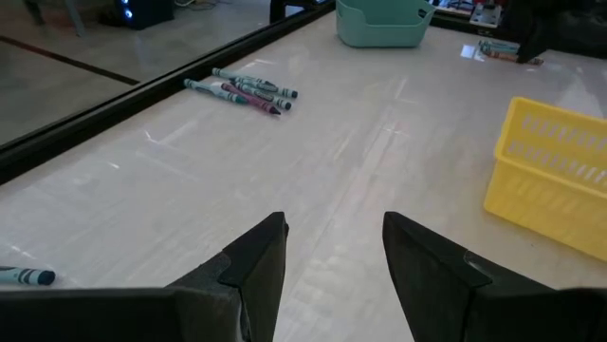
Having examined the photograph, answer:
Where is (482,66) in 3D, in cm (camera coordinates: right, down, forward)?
(30.1, -18.3, 52.1)

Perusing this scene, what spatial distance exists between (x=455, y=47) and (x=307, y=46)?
29.3 cm

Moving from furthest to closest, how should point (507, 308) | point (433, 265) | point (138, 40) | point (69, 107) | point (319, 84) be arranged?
point (138, 40) → point (69, 107) → point (319, 84) → point (433, 265) → point (507, 308)

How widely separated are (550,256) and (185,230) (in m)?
0.27

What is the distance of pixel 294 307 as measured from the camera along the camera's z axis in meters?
0.19

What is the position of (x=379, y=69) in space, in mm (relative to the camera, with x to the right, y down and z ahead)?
(115, -163, 480)

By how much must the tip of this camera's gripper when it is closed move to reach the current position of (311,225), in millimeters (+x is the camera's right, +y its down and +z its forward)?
(-6, 20, 126)

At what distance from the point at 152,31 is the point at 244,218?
8.271 feet

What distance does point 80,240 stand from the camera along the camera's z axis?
0.21 metres

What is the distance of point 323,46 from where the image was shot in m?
0.55

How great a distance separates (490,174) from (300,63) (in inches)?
12.53

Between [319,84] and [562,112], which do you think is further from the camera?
[319,84]

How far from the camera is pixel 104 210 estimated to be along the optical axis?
23.7cm

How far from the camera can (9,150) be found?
261 millimetres

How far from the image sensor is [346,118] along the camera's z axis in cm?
35.6

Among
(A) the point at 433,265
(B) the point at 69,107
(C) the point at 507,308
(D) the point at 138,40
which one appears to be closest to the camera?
(C) the point at 507,308

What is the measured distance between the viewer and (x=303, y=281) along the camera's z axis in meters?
0.20

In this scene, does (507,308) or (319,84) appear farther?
(319,84)

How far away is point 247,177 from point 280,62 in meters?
0.27

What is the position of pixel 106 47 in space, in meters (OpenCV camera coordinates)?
(-1.288, -0.820, 1.962)

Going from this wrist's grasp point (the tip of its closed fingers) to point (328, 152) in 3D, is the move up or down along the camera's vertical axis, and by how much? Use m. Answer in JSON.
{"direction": "up", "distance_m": 0.041}

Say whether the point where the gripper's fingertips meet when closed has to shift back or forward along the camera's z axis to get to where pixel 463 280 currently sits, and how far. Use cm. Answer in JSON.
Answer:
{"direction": "back", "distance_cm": 4.9}

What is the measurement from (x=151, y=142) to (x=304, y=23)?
44.1cm

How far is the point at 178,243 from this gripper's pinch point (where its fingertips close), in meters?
0.15

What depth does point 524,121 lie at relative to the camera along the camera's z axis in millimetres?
281

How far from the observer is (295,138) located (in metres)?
0.32

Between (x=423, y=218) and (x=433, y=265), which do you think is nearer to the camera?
(x=433, y=265)
